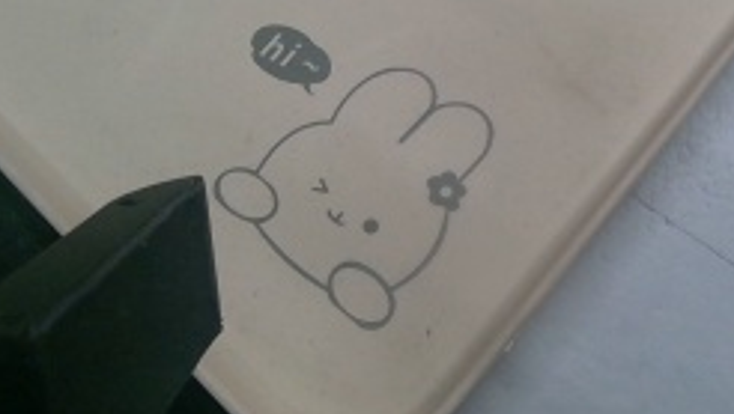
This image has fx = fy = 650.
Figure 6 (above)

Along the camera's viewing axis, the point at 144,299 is 3.2 inches out.
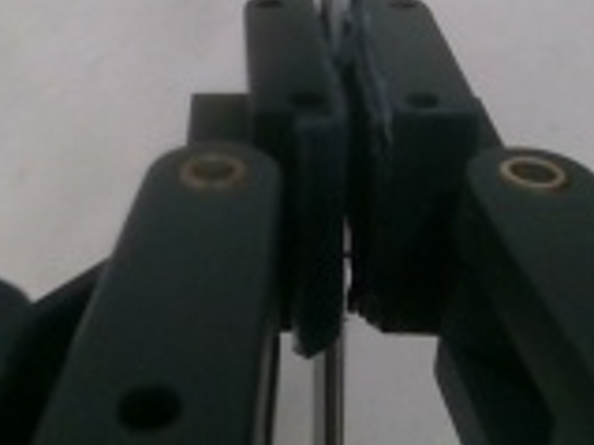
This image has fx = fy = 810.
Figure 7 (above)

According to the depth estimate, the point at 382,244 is 3.5 inches from the camera.
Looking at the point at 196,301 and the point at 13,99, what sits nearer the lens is the point at 196,301.
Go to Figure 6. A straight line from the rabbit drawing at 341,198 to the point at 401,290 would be 1.3 inches long.
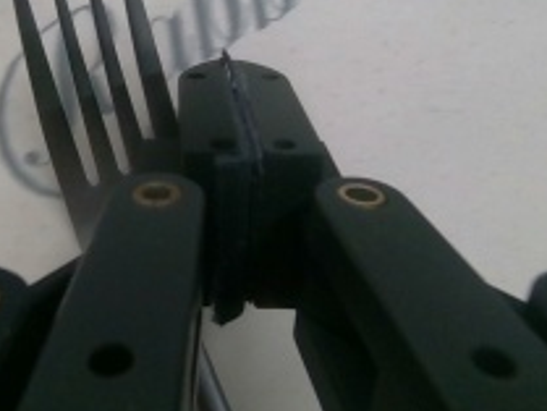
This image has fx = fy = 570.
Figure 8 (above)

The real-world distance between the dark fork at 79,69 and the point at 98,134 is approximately 0.5 inches.
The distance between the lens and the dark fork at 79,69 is 3.9 inches.
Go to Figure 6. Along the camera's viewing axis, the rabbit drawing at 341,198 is 7.6 inches out.
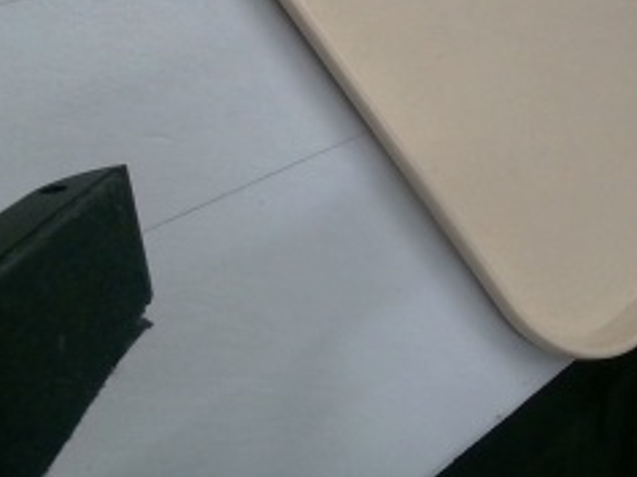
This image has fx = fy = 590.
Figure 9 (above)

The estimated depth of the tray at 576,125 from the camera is 9.1 inches.
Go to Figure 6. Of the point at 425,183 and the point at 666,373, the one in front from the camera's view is the point at 666,373.
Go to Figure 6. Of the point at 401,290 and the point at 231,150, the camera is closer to the point at 401,290.
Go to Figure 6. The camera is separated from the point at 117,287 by 3.0 inches.
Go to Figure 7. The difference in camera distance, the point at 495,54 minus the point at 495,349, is 2.9 inches.
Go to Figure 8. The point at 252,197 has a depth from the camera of 3.3 inches.
